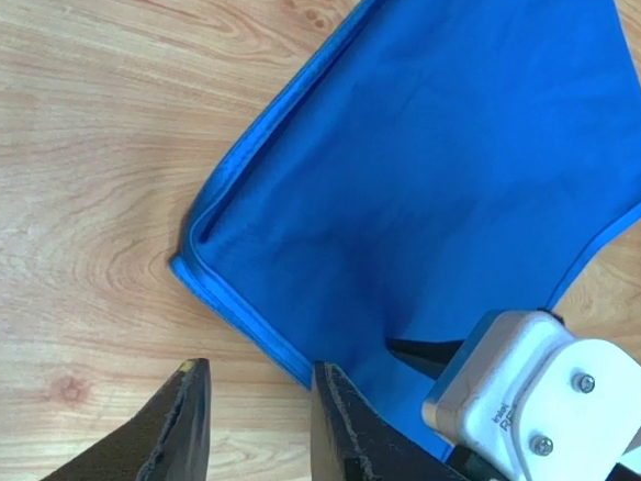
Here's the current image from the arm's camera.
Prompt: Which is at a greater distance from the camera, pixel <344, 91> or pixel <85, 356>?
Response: Pixel <344, 91> is the more distant one.

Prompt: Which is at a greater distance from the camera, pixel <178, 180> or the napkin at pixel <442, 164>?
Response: The napkin at pixel <442, 164> is the more distant one.

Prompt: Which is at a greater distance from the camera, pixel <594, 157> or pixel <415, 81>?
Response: Pixel <594, 157> is the more distant one.

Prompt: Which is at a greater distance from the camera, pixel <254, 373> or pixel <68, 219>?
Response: Pixel <254, 373> is the more distant one.

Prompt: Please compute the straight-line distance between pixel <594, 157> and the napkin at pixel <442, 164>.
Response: I'd say 13.4 cm.

